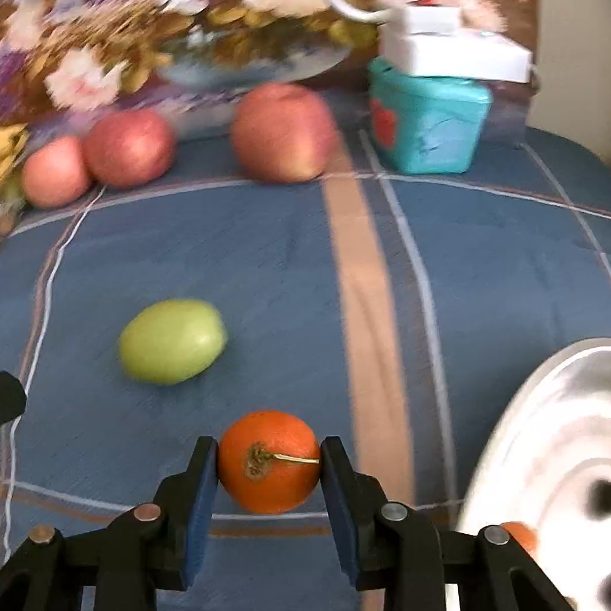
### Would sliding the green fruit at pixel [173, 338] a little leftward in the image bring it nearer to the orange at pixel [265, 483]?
no

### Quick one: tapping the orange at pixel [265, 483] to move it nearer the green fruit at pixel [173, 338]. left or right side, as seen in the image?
right

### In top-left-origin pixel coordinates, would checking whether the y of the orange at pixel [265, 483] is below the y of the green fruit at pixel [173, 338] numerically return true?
no

